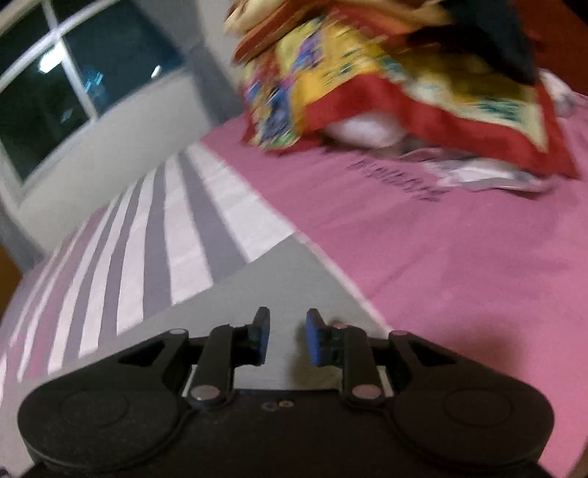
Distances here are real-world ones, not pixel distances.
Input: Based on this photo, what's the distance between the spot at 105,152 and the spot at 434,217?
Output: around 2.01 meters
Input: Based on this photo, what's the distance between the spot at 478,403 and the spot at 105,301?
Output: around 0.50 meters
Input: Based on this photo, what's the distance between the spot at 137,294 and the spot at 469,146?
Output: around 0.50 meters
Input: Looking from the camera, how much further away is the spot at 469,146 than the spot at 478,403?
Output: around 0.23 meters
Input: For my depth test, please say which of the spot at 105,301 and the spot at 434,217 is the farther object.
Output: the spot at 105,301
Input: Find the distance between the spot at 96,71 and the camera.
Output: around 1.24 meters
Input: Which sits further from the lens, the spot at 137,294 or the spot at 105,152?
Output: the spot at 105,152
